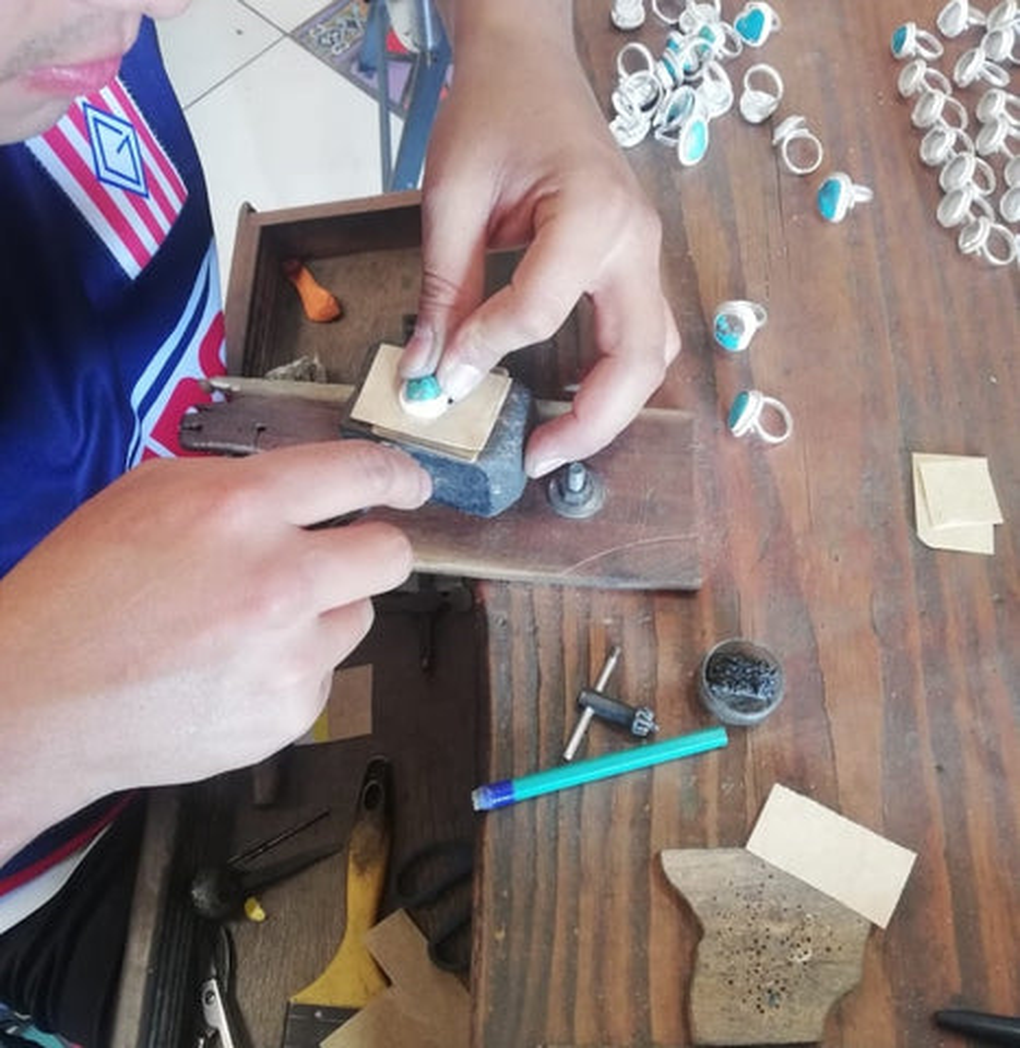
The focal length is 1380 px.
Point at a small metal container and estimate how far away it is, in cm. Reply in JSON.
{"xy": [741, 682], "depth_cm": 61.7}
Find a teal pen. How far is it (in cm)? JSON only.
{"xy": [595, 769], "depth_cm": 61.2}
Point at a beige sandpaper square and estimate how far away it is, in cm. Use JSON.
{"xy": [831, 854], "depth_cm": 59.7}
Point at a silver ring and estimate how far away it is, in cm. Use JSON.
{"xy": [754, 415], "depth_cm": 68.2}
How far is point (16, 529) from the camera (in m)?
0.680
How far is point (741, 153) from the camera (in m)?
0.765
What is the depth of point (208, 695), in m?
0.566
